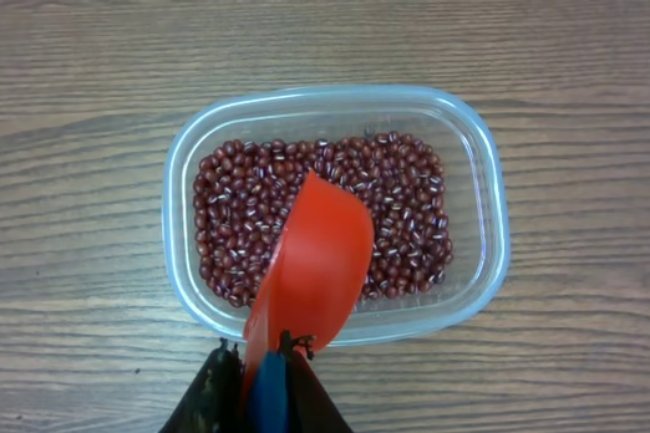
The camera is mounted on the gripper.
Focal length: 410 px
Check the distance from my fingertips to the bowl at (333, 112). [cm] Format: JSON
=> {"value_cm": 14}
